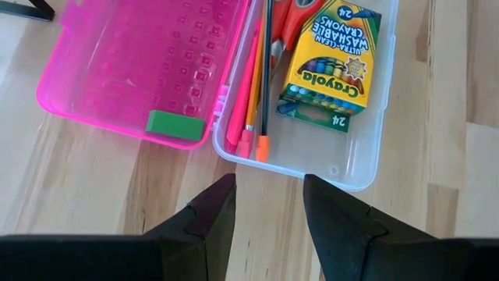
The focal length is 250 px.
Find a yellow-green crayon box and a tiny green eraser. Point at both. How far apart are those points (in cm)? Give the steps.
Yellow-green crayon box: at (328, 82), depth ≈ 21.4 cm
Tiny green eraser: at (168, 124), depth ≈ 21.7 cm
Difference in the image plane ≈ 14.1 cm
Depth difference = 21.7 − 21.4 = 0.3 cm
Distance = √(difference in the image plane² + depth difference²) = √(14.1² + 0.3²) = 14.1 cm
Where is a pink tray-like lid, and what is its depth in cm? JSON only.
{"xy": [141, 61], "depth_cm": 23.6}
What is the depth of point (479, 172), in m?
0.243
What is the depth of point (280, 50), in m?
0.223
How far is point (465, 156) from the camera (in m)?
0.245
